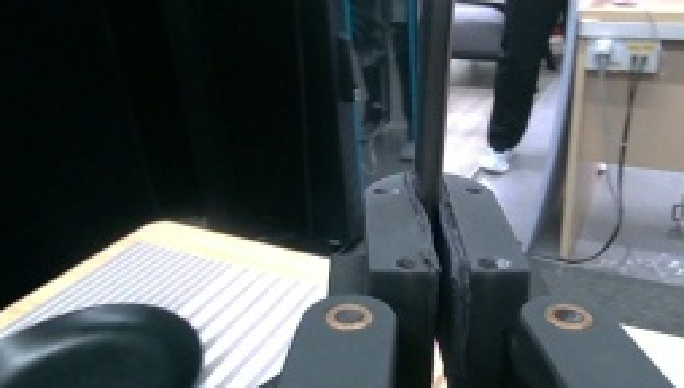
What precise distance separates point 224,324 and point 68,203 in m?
1.002

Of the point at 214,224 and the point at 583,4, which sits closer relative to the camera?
the point at 583,4

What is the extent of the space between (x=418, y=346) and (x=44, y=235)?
4.786 ft

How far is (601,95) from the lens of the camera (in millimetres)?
1492

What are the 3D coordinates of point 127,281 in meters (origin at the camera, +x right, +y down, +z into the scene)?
(-0.233, 0.096, 0.654)

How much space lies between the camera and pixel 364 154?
6.194 ft

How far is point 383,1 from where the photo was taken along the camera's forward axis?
6.049 ft

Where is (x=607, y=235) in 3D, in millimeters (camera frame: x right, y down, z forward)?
(856, 135, 1839)

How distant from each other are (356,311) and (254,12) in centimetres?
149.7

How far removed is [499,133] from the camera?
231.1 cm

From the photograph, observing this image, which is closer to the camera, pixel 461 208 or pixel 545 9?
pixel 461 208

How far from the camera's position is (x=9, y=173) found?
1.277 m

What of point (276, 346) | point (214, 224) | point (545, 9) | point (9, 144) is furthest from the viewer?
point (545, 9)

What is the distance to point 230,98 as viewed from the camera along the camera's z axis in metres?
1.635

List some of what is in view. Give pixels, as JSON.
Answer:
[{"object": "dark utensil", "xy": [432, 68]}]

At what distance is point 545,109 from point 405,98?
1.274 metres

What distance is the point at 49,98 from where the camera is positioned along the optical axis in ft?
4.386

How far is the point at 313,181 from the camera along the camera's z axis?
164.9 centimetres
